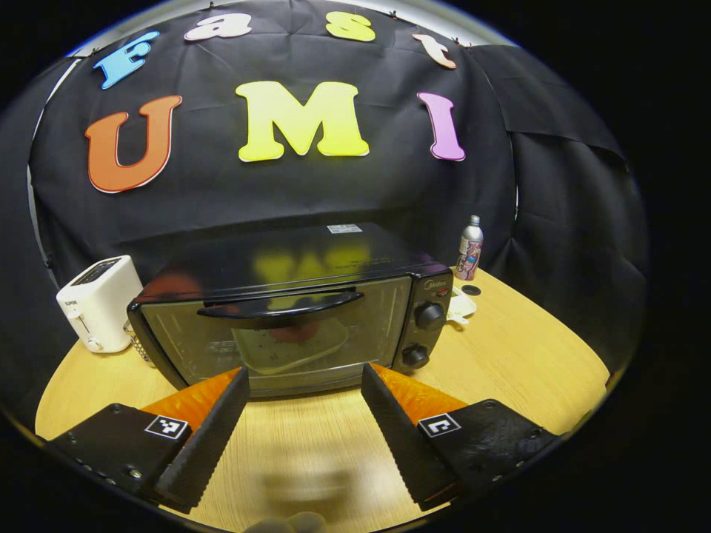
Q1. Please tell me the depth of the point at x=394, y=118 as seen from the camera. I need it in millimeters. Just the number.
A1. 538

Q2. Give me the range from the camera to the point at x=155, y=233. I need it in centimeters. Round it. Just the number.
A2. 39

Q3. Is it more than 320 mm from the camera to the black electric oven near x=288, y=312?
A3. no

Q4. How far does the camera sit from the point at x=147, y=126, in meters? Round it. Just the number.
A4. 0.30

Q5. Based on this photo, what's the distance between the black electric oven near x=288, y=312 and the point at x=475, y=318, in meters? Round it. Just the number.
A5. 0.39

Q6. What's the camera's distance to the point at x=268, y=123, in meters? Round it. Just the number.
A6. 0.43

